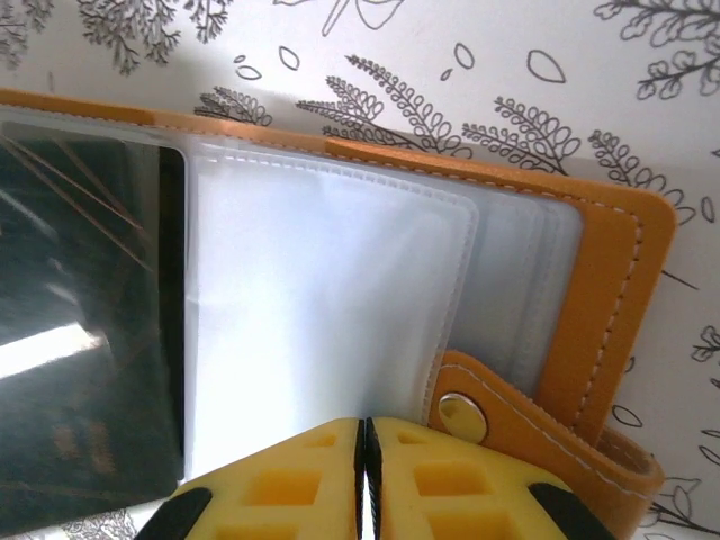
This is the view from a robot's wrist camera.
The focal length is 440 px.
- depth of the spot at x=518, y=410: 70mm
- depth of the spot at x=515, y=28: 69mm
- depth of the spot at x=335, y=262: 81mm
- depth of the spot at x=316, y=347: 88mm
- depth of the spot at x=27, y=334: 94mm
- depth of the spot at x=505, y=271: 70mm
